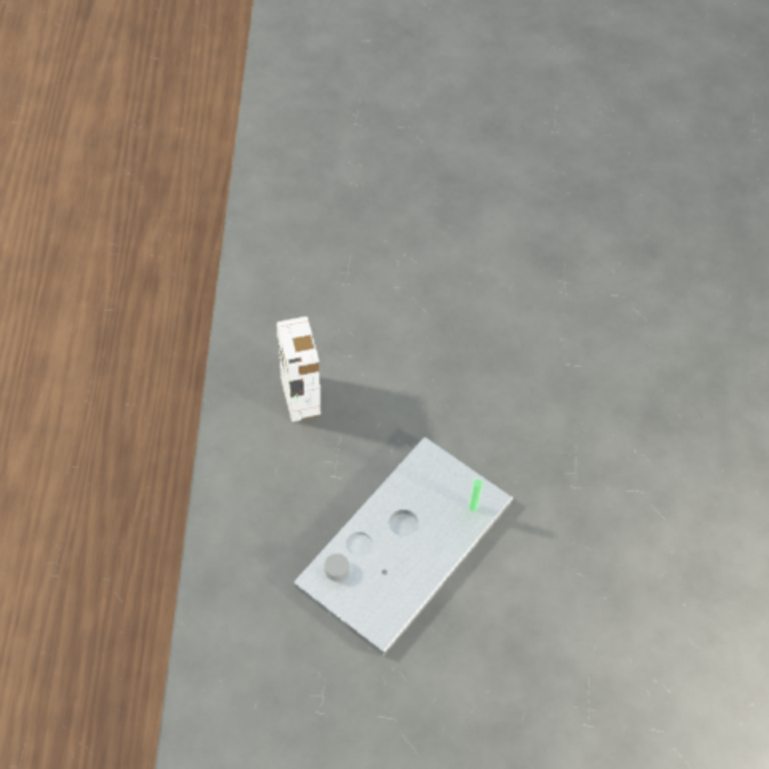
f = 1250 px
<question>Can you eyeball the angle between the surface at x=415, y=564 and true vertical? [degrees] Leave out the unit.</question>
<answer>90</answer>
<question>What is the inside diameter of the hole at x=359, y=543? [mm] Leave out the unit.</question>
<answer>23</answer>
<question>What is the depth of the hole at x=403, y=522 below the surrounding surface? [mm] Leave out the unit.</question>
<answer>9</answer>
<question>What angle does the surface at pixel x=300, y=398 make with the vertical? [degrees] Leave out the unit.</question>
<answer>0</answer>
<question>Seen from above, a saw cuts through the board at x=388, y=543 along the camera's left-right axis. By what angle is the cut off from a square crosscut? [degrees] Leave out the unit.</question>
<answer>36</answer>
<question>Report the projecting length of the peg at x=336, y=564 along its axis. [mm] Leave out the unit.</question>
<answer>11</answer>
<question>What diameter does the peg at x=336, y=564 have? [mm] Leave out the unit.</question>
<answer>21</answer>
